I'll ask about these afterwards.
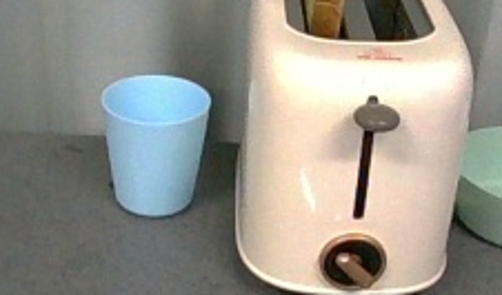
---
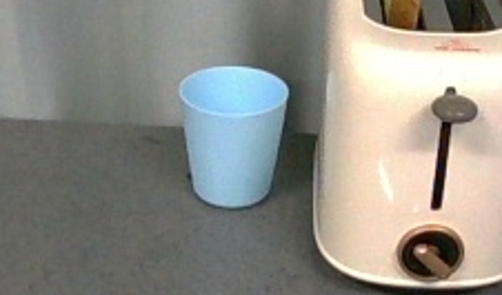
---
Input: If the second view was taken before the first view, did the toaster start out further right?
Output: Yes
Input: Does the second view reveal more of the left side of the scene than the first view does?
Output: Yes
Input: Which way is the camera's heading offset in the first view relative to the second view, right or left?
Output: Right
